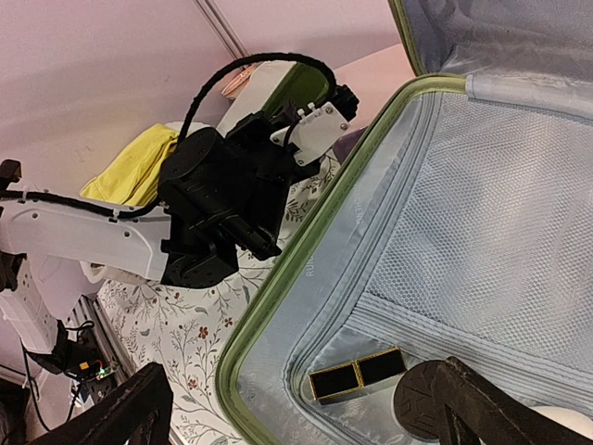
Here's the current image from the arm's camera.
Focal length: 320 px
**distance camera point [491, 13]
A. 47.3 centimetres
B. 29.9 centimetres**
B

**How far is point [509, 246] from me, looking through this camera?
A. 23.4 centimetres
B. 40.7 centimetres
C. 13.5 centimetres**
A

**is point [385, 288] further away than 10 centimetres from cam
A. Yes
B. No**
A

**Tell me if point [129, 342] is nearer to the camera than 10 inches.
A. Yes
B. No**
B

